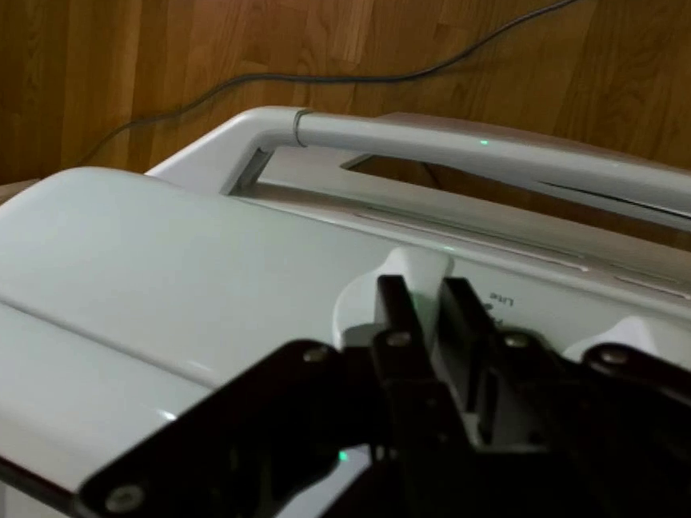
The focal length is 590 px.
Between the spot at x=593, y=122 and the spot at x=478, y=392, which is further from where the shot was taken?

spot at x=593, y=122

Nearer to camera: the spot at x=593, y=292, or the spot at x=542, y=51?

spot at x=593, y=292

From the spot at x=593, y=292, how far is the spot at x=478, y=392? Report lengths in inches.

5.0

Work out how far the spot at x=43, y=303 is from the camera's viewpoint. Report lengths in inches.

7.7

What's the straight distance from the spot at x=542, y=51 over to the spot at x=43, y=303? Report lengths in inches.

36.7

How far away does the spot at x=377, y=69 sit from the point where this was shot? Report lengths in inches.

40.9

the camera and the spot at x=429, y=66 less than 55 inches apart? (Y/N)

Y.

